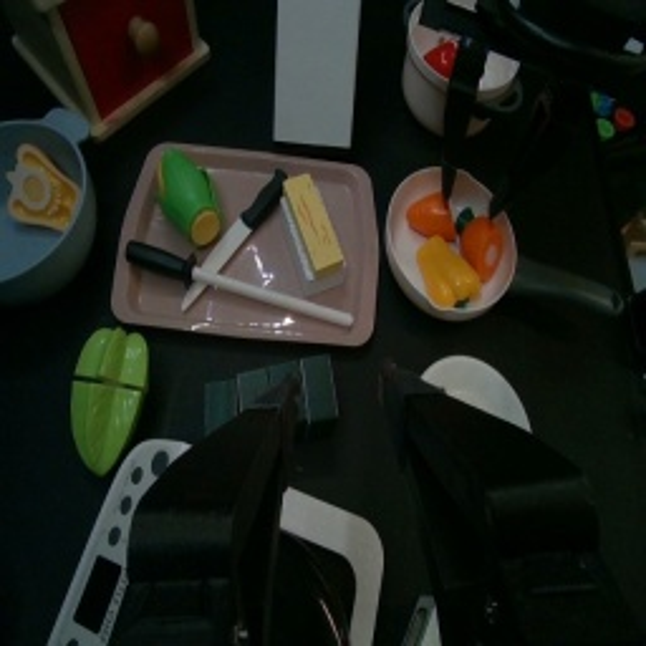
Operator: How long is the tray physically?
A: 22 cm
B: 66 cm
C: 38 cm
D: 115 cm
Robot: A
